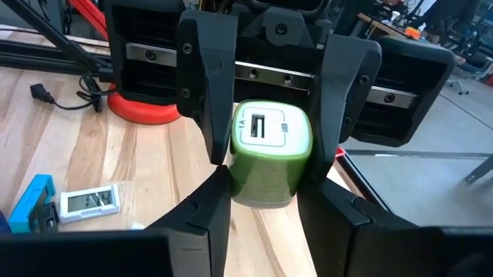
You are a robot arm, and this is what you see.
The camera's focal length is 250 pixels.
the green block est. width: 2.6 cm
the green block depth: 8.2 cm
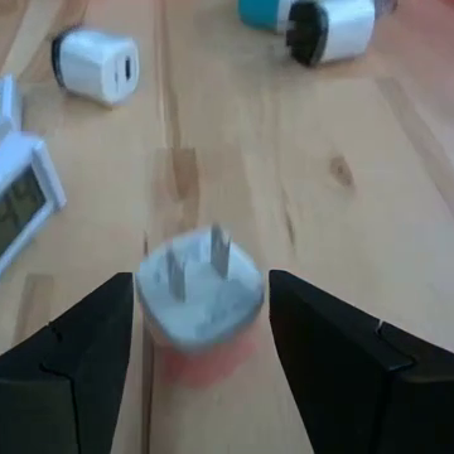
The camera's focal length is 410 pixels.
the white cube est. width: 3.2 cm
the white cube depth: 19.5 cm
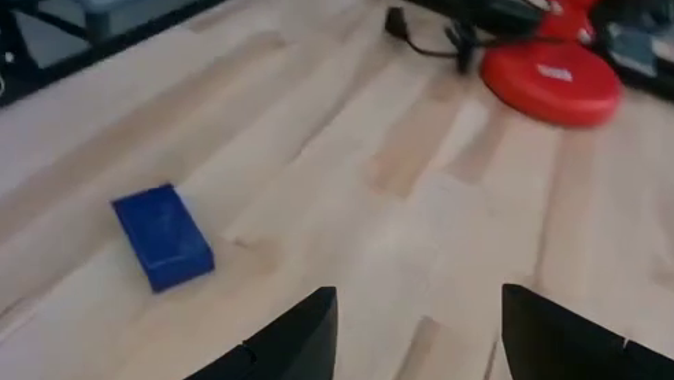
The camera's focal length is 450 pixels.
the navy block est. width: 3.4 cm
the navy block depth: 24.2 cm
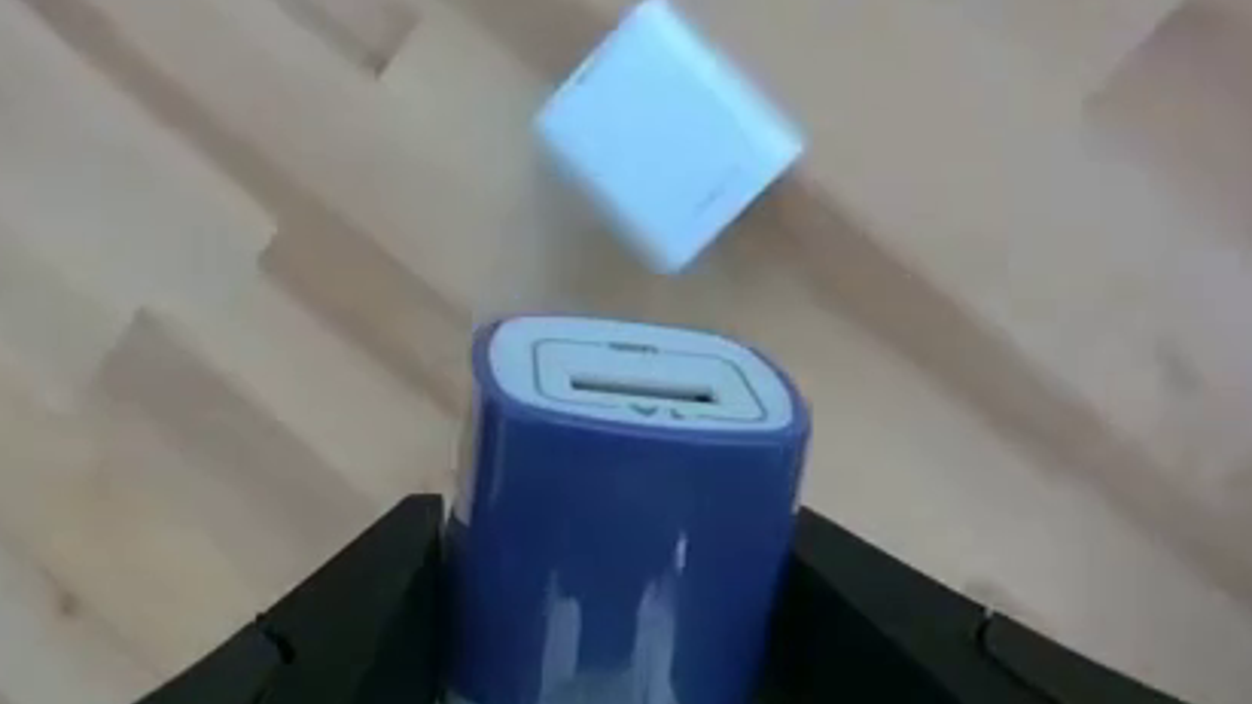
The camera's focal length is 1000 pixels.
the white cube depth: 20.0 cm
